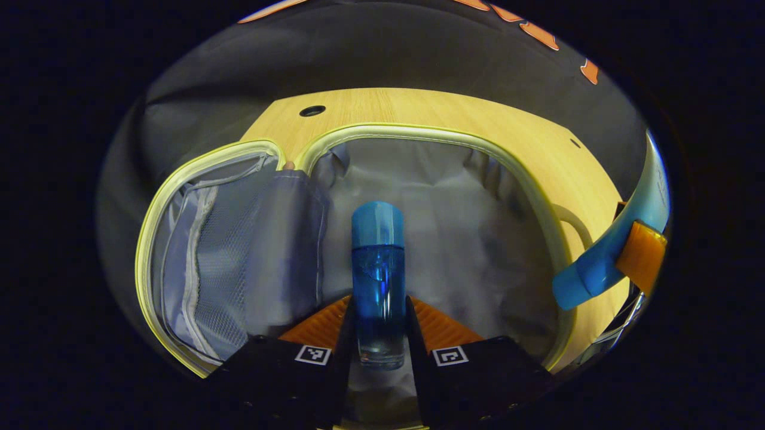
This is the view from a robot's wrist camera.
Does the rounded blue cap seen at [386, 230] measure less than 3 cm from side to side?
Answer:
No.
